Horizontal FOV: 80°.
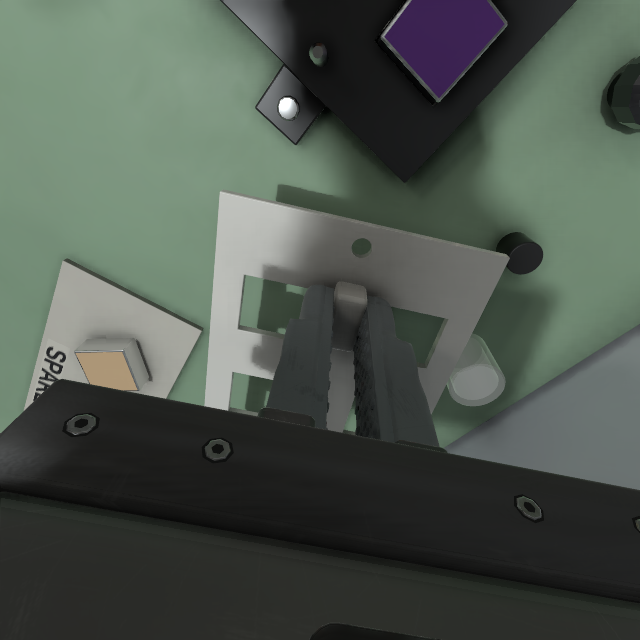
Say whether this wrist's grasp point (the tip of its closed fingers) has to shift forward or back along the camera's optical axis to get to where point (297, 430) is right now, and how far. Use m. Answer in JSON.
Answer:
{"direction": "back", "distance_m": 0.088}

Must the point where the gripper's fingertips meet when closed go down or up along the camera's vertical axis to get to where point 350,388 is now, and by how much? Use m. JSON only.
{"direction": "down", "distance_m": 0.035}

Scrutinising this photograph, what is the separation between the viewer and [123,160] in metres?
0.186

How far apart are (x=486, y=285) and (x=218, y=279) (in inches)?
4.12

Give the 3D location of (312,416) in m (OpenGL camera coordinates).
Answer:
(-0.002, -0.022, -0.085)

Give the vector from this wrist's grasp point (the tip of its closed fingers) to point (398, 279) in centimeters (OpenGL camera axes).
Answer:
(2.1, 1.3, 0.7)

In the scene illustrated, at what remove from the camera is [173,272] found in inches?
8.48

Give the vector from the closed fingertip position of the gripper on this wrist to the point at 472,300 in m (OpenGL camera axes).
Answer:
(0.050, 0.005, 0.004)

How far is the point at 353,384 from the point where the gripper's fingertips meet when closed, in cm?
3.9

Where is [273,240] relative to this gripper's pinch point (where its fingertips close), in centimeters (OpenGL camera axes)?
(-2.7, 2.7, 1.2)

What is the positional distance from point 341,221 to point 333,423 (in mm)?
101

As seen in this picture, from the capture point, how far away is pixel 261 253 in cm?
14.3

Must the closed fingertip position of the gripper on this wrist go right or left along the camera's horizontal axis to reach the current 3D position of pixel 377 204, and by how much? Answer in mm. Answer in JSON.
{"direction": "right", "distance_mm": 19}

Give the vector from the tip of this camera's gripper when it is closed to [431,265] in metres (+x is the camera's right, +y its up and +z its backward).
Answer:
(0.032, 0.018, 0.011)

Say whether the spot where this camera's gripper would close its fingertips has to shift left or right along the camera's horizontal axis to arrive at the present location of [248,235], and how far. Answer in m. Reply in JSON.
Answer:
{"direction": "left", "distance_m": 0.036}

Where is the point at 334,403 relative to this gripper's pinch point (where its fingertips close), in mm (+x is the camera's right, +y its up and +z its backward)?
(-3, -43, -27)

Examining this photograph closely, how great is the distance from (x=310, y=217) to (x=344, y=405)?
9.1cm

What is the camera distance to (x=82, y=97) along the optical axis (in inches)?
6.82

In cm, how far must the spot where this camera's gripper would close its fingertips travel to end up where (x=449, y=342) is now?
4.7

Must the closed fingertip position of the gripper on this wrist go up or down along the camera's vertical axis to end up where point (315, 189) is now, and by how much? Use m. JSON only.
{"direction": "up", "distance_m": 0.062}
